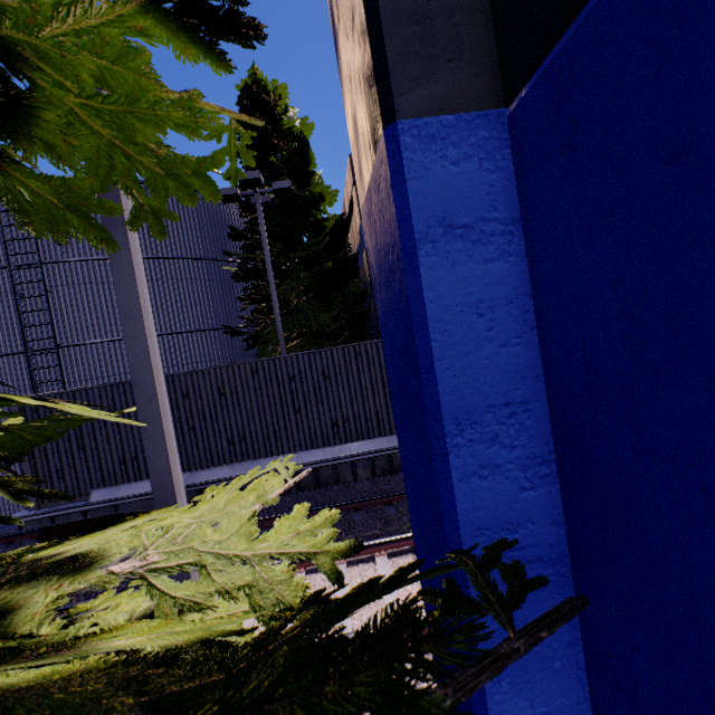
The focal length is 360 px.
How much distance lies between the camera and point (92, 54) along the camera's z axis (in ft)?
4.42

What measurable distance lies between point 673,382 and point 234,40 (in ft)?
6.30

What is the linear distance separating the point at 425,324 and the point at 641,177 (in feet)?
2.55

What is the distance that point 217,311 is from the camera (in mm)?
15938

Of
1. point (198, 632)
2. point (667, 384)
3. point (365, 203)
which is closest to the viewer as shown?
point (667, 384)

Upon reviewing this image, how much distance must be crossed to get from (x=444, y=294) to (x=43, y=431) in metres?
3.99

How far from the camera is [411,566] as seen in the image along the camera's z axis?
121 cm

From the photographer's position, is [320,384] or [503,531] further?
[320,384]

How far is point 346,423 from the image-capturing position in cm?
877

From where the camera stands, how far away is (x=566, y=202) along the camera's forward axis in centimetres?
120

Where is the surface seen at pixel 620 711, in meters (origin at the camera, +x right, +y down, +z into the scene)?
(1.00, 1.34, 1.35)

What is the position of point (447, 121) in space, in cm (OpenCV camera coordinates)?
(36, -95, 143)

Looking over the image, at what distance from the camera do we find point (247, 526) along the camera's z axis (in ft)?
6.88

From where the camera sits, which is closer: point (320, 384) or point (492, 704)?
point (492, 704)

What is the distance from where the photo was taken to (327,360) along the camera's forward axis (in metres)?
8.72

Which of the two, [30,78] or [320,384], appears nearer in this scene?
[30,78]

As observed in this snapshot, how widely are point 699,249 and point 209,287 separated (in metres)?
16.9

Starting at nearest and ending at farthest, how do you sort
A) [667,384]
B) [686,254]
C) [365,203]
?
[686,254], [667,384], [365,203]

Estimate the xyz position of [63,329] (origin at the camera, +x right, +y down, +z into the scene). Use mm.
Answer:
(-10878, -1053, 13211)

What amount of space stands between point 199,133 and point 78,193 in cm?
73

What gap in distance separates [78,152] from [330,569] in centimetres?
236

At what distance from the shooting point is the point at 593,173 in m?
1.07

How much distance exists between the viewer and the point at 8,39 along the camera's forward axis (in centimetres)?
130
